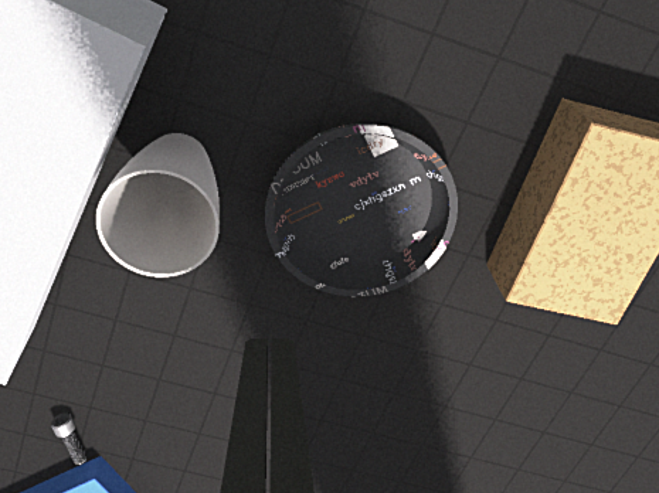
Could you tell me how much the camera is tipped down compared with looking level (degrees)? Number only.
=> 59
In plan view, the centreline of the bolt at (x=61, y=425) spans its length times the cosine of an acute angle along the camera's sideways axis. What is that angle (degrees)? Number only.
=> 79
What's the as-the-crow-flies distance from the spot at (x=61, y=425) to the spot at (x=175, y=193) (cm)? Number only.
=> 17
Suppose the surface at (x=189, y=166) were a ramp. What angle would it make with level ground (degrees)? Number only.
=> 85
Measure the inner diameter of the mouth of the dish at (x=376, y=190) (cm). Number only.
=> 9
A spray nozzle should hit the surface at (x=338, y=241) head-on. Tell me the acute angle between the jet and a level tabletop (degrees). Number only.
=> 90
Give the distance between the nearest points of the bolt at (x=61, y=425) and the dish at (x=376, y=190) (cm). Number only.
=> 17
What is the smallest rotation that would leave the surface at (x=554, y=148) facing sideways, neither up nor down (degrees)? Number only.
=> 0
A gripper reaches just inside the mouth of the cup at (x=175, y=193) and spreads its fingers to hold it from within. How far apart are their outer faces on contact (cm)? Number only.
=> 5
